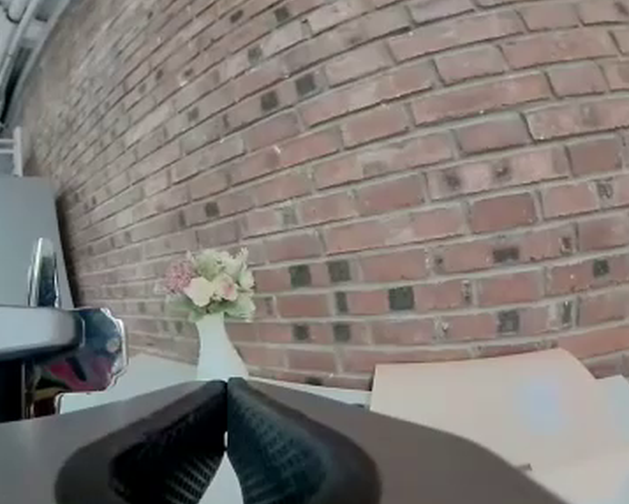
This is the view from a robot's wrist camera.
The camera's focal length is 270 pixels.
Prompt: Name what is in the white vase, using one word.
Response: Flowers

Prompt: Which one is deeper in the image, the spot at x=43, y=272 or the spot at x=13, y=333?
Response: The spot at x=43, y=272

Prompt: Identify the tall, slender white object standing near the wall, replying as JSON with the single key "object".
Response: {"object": "vase"}

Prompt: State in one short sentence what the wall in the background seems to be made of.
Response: The wall seems to be made of reddish bricks with mortar between them.

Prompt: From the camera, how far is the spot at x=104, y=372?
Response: 13.4 centimeters

